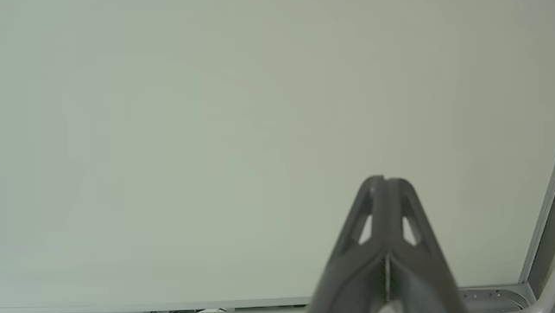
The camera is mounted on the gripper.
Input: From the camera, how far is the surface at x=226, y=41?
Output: about 668 mm
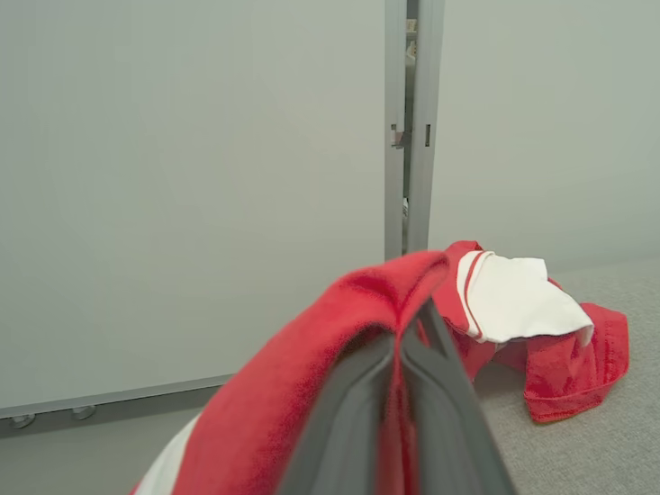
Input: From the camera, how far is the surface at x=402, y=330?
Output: about 83 mm
